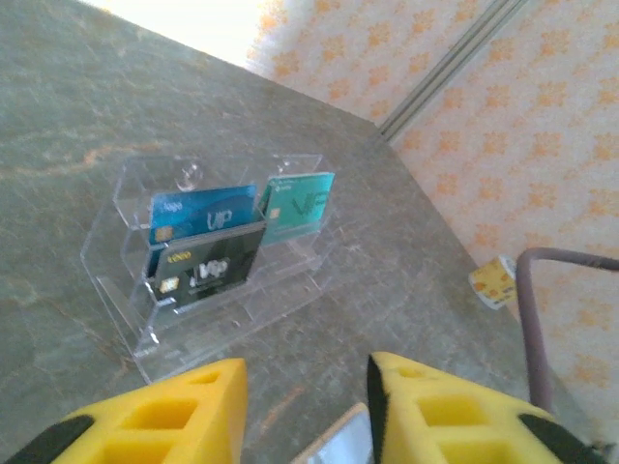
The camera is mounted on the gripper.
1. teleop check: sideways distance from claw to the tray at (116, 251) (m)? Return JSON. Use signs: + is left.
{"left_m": 0.143}
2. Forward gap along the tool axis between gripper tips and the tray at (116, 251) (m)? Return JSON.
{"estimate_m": 0.175}
